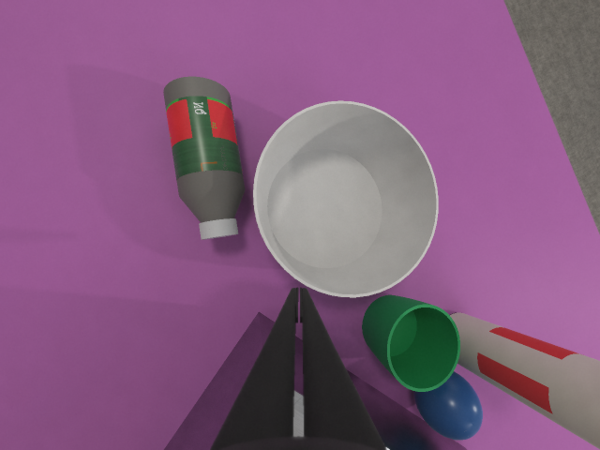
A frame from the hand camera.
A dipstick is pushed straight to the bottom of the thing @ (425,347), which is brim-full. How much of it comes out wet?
2 inches
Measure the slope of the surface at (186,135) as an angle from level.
22°
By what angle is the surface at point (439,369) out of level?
88°
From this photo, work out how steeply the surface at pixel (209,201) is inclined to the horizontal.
30°
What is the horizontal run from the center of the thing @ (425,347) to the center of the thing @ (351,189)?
6 inches
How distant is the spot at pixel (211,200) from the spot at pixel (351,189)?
6 inches
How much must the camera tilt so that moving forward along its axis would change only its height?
12°
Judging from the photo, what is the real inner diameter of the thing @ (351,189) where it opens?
6 inches
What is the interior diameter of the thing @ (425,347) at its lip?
3 inches
